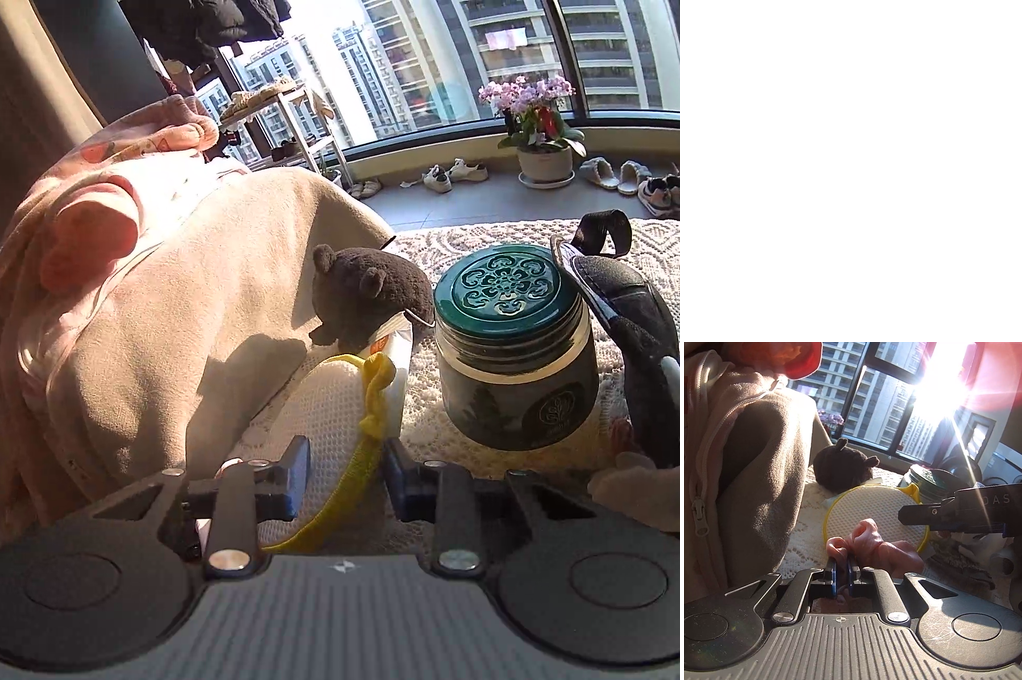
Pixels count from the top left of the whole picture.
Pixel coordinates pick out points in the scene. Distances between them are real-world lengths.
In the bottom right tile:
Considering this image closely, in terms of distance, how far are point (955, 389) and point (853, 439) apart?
1.585 m

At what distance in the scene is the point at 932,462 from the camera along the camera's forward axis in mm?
2457

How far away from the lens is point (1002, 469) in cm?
140.2

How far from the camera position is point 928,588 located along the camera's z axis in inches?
3.15

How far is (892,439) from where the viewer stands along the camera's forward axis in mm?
2226

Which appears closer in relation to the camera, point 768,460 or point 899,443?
point 768,460

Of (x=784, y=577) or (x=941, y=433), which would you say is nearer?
(x=784, y=577)

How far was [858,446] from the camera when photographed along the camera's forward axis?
6.957 ft

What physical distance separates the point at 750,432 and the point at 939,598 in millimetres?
125

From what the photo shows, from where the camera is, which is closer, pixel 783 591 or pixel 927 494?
pixel 783 591

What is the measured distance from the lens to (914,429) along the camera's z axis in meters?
2.229

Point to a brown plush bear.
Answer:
(842, 469)

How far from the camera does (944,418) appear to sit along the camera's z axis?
2172 mm

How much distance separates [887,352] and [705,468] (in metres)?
2.354

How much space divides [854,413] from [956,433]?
4.426 feet

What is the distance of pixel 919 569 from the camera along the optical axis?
0.120 metres

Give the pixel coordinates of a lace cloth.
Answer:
(805, 542)

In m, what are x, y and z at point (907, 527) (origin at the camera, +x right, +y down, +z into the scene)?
(0.051, 0.015, 0.178)

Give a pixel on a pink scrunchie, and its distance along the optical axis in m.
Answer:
(873, 545), 0.122 m

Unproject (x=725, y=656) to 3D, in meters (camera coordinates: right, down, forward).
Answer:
(-0.035, 0.041, 0.034)
